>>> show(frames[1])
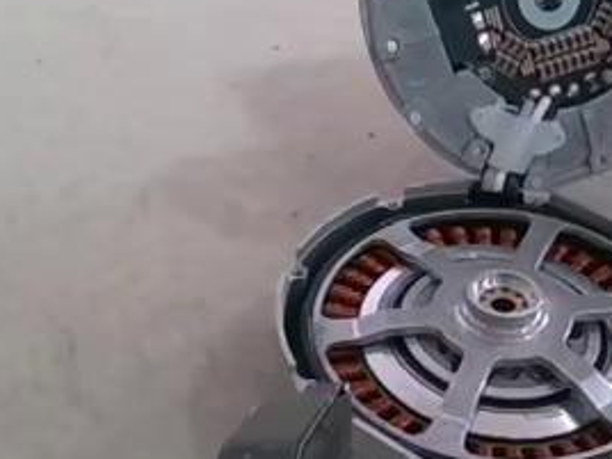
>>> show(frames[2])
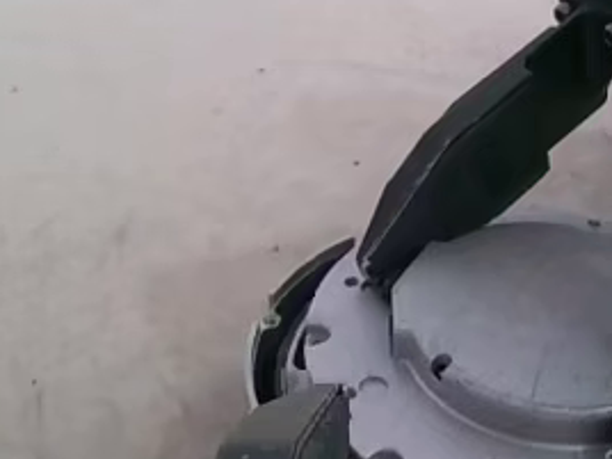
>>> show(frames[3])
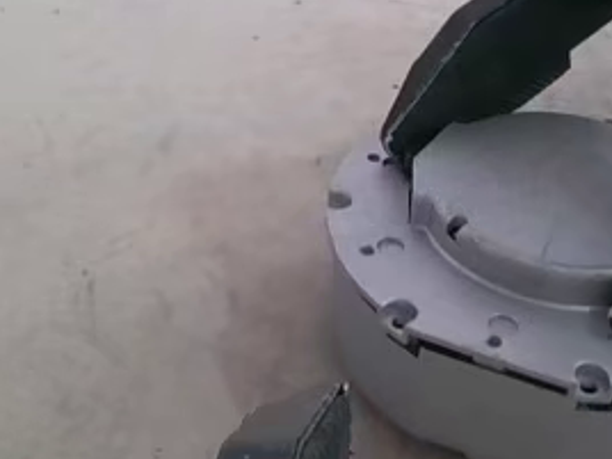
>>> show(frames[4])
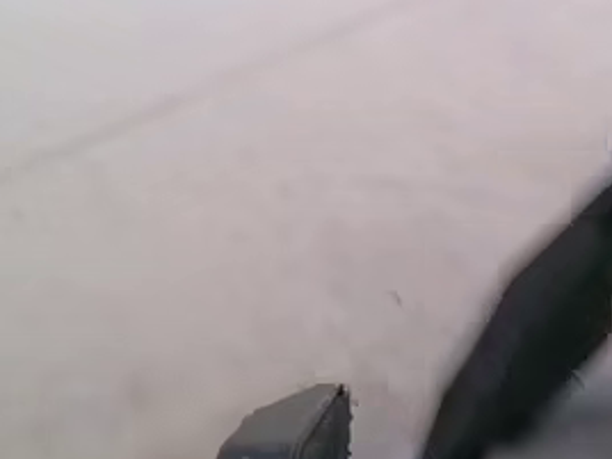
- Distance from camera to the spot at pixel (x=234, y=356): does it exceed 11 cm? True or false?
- True.
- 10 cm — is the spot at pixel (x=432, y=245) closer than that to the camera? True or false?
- False.
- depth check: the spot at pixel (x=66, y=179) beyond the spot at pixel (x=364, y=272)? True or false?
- True.
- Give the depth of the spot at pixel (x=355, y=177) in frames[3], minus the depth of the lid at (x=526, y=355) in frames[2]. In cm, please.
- 3.6 cm.
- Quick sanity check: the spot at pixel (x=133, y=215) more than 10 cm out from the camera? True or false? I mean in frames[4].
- True.
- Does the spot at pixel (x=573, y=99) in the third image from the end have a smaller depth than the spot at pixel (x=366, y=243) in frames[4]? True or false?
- True.
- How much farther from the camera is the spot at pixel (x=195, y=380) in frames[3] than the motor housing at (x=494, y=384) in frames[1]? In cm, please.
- 3.0 cm.
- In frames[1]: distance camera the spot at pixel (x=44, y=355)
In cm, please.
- Roughly 20.0 cm.
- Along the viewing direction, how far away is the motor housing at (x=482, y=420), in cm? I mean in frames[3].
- Roughly 15.2 cm.
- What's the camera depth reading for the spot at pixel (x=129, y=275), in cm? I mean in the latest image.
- Roughly 24.7 cm.
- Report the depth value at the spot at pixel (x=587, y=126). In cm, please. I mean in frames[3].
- Roughly 19.8 cm.
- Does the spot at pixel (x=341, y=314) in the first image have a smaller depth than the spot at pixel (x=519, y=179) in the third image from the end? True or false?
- True.
